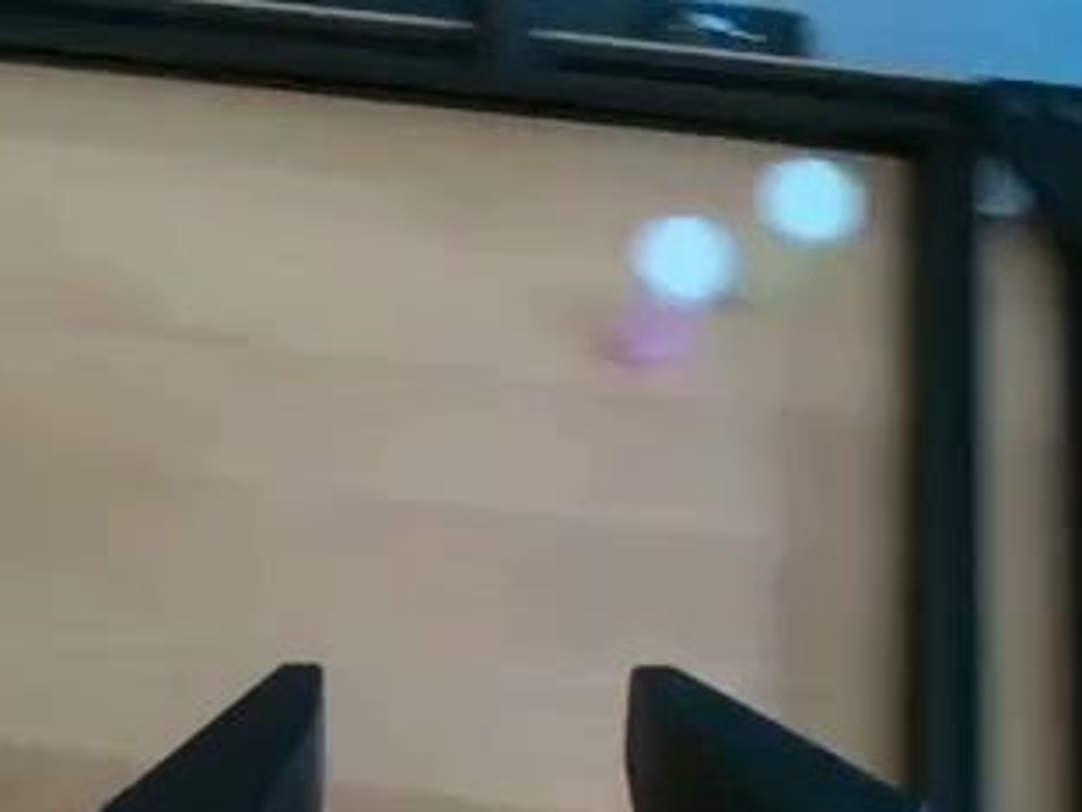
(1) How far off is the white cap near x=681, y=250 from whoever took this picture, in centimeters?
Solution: about 33.6 cm
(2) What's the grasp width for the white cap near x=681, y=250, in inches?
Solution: about 1.2 in
